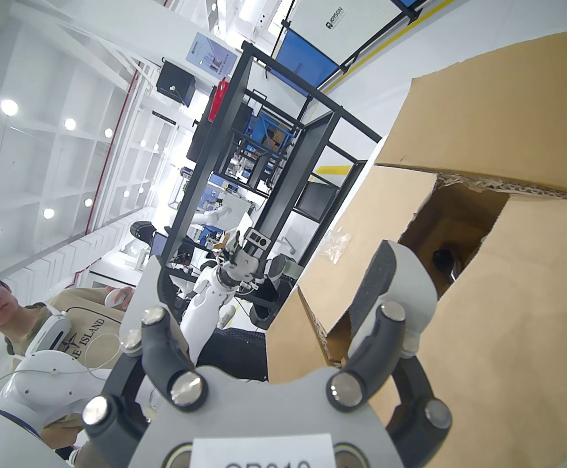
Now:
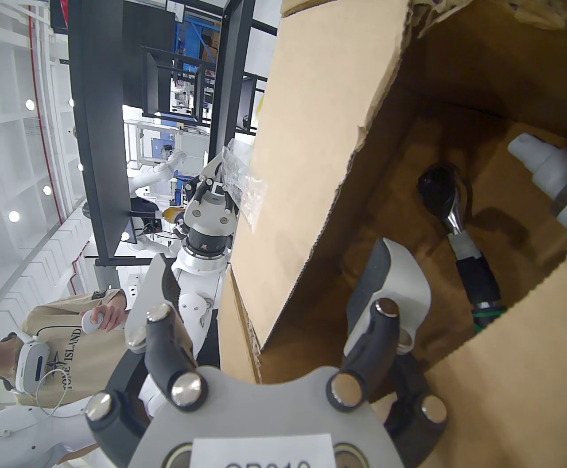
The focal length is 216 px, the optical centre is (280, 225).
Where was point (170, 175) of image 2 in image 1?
[213, 221]
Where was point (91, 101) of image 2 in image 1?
[210, 157]
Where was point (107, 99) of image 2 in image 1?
[214, 157]
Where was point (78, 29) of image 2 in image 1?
[224, 115]
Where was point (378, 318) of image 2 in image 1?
on the gripper
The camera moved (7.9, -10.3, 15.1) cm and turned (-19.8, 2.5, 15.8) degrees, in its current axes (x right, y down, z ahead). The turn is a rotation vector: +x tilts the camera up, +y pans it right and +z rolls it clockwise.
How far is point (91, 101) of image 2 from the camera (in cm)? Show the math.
Same point in image 1: (210, 157)
Lens distortion: too large to triangulate
Estimated depth ≈ 47.1 cm
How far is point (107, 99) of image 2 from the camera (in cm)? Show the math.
Same point in image 1: (214, 157)
Lens distortion: too large to triangulate
Estimated depth ≈ 56.6 cm
